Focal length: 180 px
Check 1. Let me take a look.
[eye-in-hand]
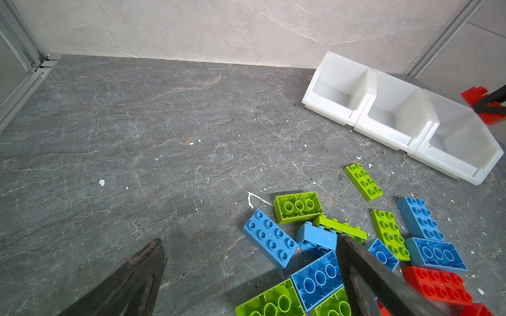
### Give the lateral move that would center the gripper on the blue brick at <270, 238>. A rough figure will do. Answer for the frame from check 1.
2 centimetres to the right

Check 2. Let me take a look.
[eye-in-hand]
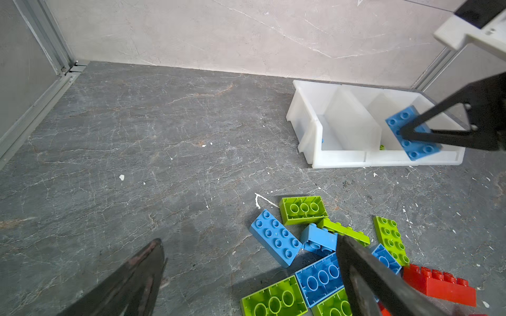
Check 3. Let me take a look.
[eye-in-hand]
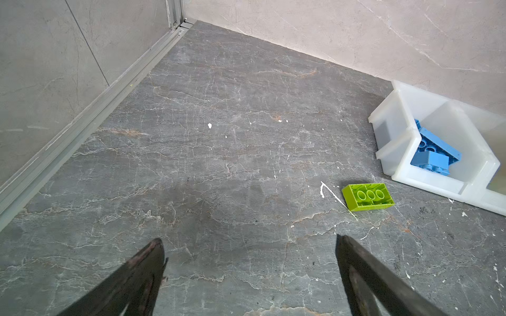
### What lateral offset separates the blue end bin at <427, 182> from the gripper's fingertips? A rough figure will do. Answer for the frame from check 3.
27 centimetres to the right

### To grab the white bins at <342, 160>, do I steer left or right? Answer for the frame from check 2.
Right

